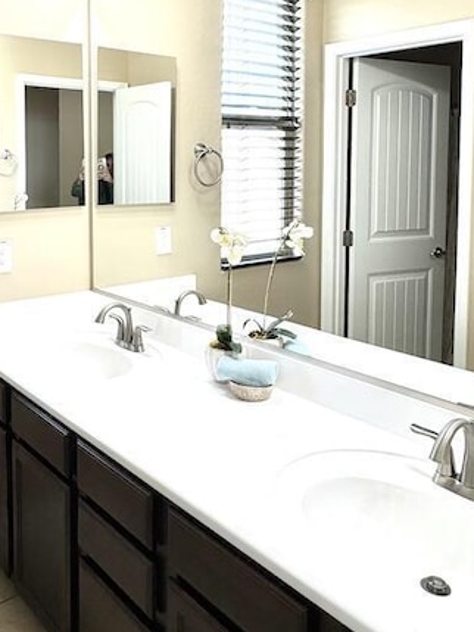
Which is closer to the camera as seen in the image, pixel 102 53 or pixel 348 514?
pixel 348 514

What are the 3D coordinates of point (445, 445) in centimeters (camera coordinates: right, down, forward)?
(38, 22, 124)

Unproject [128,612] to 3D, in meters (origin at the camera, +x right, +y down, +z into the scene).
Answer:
(-0.25, 0.63, 1.49)

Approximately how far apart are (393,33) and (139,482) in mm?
1122

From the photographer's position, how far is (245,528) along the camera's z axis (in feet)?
3.70

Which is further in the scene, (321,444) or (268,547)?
(321,444)

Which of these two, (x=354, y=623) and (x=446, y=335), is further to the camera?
(x=446, y=335)

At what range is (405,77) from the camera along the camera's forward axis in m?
1.33

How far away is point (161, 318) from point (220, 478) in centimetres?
93

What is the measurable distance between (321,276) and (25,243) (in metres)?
1.19

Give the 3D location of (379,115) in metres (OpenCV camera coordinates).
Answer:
(0.33, -0.47, 1.41)

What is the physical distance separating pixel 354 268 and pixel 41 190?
125 centimetres

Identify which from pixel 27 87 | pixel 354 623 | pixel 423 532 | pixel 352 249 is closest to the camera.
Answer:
pixel 354 623

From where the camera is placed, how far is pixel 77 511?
5.40 feet

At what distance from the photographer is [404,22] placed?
1304 millimetres

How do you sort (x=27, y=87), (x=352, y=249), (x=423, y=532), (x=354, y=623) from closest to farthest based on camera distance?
(x=354, y=623) → (x=423, y=532) → (x=352, y=249) → (x=27, y=87)

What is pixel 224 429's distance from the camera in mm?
1513

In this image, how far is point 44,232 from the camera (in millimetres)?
2282

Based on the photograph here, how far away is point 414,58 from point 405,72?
4 cm

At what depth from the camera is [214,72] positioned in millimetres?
1786

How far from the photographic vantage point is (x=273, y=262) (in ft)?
5.61

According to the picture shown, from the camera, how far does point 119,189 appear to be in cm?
225

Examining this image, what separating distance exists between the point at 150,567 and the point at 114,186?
4.47 ft
